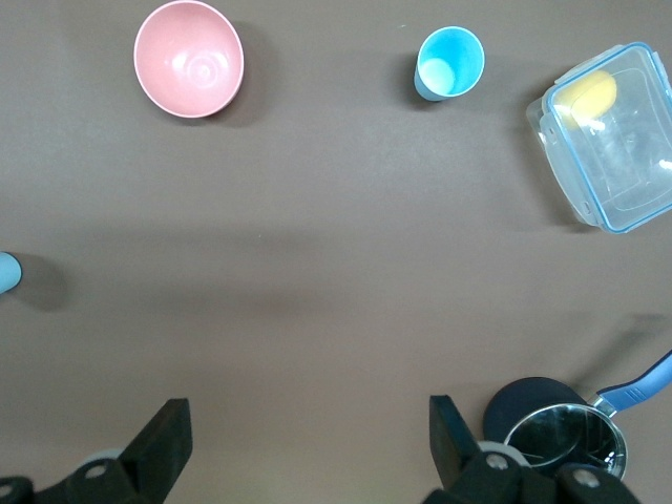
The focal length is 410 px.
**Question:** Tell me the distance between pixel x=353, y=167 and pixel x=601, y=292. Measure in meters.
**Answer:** 0.404m

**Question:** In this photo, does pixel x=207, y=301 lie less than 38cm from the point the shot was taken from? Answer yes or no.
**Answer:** no

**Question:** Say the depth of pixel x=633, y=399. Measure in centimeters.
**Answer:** 52.5cm

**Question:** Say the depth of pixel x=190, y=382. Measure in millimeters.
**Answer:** 621mm

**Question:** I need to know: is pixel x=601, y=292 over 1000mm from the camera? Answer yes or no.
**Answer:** no

